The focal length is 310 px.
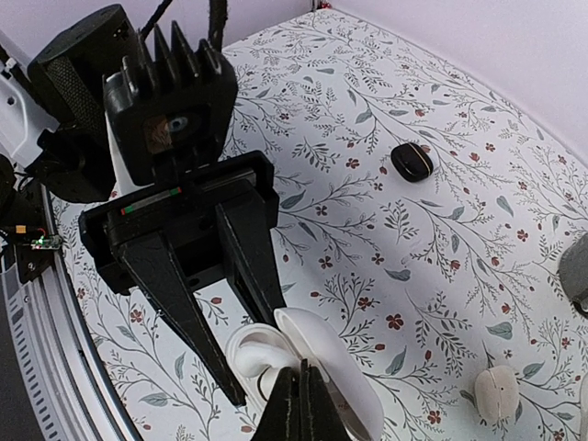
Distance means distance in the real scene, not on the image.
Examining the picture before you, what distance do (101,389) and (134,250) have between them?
0.267 m

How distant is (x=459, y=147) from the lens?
387mm

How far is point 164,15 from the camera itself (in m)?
0.494

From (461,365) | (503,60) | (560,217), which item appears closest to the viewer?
(461,365)

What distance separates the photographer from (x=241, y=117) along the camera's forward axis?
1.450 ft

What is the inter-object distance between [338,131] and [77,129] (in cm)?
32.4

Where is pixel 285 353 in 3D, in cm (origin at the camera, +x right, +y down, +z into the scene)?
(-0.3, 4.6, 10.1)

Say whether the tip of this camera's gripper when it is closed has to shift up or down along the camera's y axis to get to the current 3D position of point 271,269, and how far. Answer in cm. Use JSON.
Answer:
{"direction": "up", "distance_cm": 3.1}

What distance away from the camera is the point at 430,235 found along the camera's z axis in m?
0.326

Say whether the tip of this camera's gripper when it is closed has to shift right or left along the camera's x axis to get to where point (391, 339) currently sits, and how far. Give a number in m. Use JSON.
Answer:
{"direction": "right", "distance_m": 0.091}

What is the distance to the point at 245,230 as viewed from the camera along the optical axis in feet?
0.427

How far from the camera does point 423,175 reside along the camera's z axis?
350mm

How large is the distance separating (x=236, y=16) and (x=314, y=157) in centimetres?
45.7

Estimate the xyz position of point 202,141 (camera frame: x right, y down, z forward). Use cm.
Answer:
(-2.9, -2.4, 9.3)

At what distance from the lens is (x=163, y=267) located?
0.374ft

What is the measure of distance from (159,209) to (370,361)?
0.235m

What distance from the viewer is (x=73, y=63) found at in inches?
4.64

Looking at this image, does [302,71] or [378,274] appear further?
[302,71]

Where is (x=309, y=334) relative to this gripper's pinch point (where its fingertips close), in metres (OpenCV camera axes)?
(0.003, -0.013, 0.007)

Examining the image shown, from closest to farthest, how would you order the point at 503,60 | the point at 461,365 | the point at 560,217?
1. the point at 461,365
2. the point at 560,217
3. the point at 503,60

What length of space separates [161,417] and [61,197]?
0.733ft

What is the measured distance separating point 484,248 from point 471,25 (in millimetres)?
406

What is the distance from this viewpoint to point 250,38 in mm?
574

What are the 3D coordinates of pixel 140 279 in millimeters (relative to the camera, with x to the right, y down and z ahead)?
(-61, 24, 111)

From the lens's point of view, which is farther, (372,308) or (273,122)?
(273,122)

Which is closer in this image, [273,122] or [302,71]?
[273,122]

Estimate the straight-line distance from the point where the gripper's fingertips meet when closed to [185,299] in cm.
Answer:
5.2
